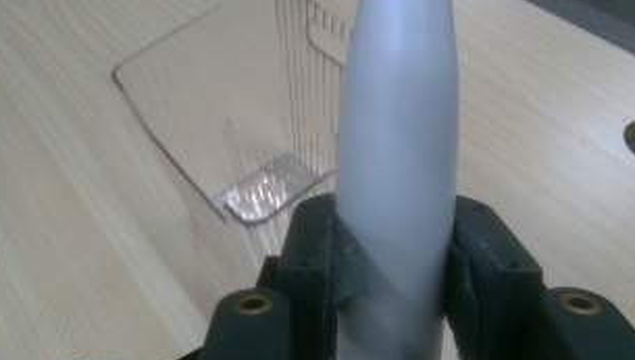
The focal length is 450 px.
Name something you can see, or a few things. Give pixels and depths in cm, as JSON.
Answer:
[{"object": "rod", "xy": [396, 146], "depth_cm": 8.5}, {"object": "empty container", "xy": [230, 84], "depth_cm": 24.6}]

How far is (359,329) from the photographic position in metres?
0.092

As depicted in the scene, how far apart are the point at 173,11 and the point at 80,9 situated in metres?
0.084

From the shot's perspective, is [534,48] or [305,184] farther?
[534,48]

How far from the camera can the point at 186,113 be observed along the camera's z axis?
0.238m

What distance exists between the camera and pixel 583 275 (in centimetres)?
24.6

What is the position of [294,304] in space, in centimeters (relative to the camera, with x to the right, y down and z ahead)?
(-0.4, 2.0, 7.3)

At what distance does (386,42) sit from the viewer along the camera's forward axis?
8.4cm

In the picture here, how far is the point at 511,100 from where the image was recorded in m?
0.341

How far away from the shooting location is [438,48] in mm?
84

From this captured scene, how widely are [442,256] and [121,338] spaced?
20.2cm

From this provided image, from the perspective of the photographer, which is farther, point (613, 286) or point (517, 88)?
point (517, 88)

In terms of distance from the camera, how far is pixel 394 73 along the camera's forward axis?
3.28 inches

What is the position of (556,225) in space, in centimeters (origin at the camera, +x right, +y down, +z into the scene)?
(14.8, 2.8, 26.8)

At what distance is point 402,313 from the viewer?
0.089 metres

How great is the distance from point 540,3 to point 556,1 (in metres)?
0.071

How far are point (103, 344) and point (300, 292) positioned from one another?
0.203m

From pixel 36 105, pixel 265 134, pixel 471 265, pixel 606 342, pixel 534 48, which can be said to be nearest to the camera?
pixel 606 342
